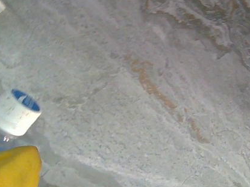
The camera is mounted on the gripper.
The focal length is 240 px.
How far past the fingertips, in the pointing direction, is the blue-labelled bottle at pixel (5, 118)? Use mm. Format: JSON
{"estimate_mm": 60}

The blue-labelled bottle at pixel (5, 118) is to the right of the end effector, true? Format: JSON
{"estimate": false}

